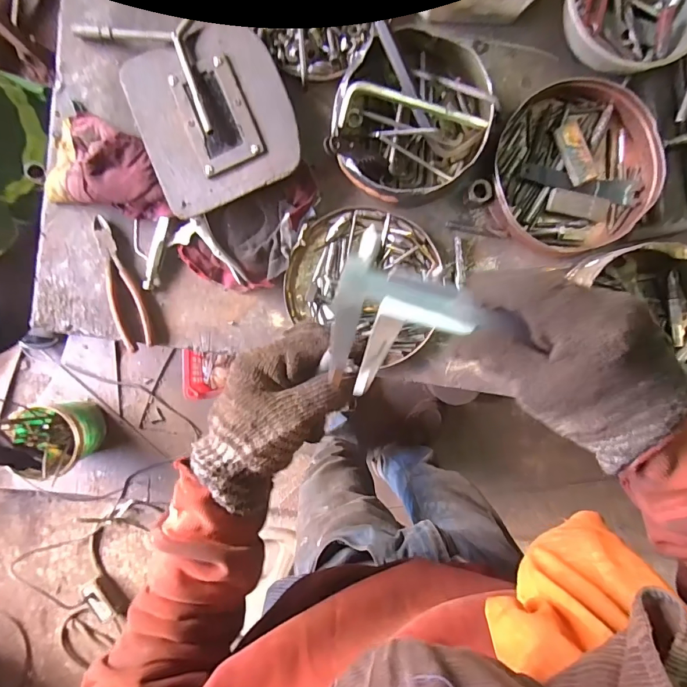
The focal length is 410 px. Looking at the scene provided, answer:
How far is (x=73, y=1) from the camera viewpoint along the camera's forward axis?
49.5cm

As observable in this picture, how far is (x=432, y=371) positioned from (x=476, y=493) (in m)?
0.340

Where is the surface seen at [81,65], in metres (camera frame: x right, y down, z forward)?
(-0.321, -0.339, 0.504)

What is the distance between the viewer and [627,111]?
1.662ft

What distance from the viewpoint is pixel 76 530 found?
4.056 ft

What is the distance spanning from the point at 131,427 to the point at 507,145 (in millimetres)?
1196

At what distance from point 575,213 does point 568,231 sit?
2.5 cm

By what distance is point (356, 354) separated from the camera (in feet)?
0.953

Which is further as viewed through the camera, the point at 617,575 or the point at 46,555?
the point at 46,555

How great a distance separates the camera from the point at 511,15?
496 mm

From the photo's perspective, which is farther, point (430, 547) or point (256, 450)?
point (430, 547)

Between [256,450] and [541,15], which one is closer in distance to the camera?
[256,450]

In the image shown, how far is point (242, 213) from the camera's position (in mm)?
526

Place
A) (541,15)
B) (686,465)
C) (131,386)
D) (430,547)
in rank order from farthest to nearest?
(131,386), (541,15), (430,547), (686,465)

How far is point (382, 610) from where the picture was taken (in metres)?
0.323

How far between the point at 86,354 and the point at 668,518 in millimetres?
1333

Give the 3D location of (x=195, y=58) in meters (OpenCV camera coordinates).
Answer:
(-0.178, -0.343, 0.497)

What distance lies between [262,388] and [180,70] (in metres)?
0.424

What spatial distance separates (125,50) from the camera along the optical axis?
50.9 cm

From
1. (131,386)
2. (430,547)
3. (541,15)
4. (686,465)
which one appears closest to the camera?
(686,465)

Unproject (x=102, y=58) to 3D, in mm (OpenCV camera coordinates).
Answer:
(-296, -351, 507)

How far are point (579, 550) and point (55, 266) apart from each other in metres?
0.631

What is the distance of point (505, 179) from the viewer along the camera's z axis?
1.704ft
